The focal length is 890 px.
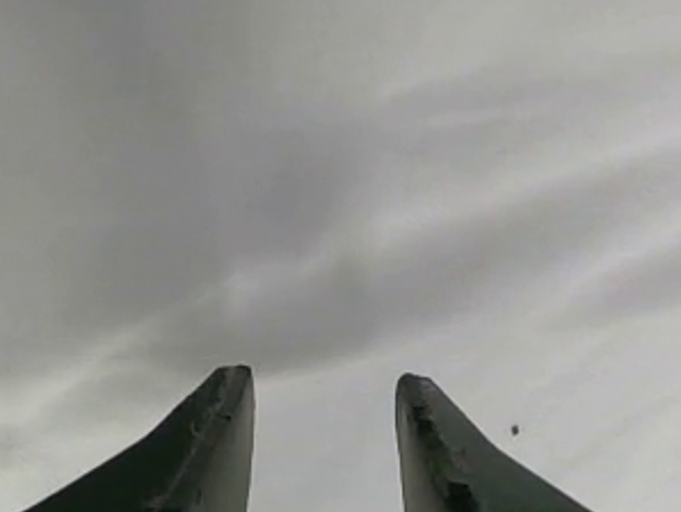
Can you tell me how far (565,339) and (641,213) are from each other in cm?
3.6

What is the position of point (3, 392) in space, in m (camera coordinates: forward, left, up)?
(0.169, 0.065, -0.026)

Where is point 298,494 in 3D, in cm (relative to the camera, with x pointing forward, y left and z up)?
(21.4, 1.0, -5.8)

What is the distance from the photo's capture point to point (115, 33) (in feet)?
0.452

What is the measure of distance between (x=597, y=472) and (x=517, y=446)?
36 mm

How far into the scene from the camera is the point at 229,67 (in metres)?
0.148

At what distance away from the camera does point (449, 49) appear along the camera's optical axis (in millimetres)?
159

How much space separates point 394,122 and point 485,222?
33 millimetres

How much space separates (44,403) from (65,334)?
18 mm

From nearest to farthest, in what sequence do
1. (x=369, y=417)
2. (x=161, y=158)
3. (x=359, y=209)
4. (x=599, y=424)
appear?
1. (x=161, y=158)
2. (x=359, y=209)
3. (x=369, y=417)
4. (x=599, y=424)

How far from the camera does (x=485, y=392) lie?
214 mm

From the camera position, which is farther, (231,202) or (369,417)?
(369,417)

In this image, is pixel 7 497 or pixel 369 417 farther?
pixel 369 417

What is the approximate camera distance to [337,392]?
19.7 centimetres

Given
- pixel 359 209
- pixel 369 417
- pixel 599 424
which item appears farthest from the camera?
pixel 599 424

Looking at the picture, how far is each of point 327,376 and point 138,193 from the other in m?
0.062

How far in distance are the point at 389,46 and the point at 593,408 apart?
0.403 feet

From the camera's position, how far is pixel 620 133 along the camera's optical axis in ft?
0.595

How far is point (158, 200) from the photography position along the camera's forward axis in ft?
0.519

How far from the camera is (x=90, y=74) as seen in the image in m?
0.140

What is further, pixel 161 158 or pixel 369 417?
pixel 369 417

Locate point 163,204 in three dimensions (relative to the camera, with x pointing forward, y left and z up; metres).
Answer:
(0.159, 0.032, 0.009)

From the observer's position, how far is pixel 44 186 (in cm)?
14.8
